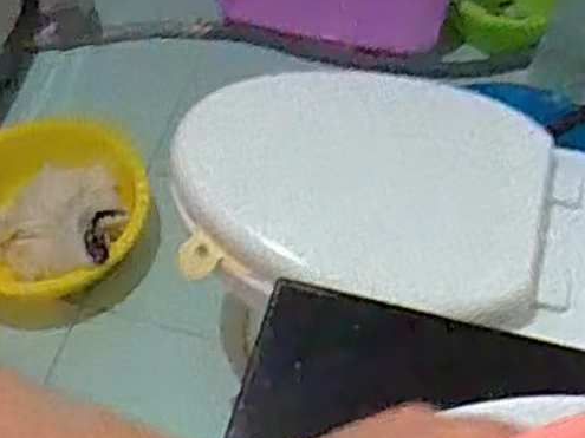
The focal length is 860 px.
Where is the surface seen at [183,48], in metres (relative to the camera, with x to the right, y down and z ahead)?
(-0.237, -0.372, 1.842)

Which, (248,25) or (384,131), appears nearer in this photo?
(384,131)

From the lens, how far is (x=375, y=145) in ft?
4.268

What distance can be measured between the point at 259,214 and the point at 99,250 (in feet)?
0.855

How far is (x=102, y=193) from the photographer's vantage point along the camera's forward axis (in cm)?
135.5

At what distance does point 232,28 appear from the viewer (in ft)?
5.855

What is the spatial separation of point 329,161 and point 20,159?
1.661 feet

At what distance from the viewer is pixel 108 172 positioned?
1.358 m

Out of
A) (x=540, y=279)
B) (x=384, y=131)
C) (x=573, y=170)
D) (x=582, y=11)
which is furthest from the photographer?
(x=582, y=11)

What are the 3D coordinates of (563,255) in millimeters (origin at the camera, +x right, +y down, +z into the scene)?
(303, 40, 1019)

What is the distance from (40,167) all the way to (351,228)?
515 mm

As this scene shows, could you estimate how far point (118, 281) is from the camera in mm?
1358

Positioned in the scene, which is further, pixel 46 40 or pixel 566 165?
pixel 46 40

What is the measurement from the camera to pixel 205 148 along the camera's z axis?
129.3cm

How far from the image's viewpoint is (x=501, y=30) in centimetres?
184.3

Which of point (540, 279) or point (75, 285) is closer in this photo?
point (540, 279)

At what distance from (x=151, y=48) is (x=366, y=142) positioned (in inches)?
27.52

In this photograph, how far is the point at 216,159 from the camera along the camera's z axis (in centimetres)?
132.0

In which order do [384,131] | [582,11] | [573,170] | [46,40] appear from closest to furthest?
[573,170]
[384,131]
[582,11]
[46,40]

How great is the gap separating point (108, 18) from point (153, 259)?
0.652m

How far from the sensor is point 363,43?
1.826 meters

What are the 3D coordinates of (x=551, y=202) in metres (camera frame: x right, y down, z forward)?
(0.310, -0.022, 1.086)

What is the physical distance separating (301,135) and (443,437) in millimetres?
1046
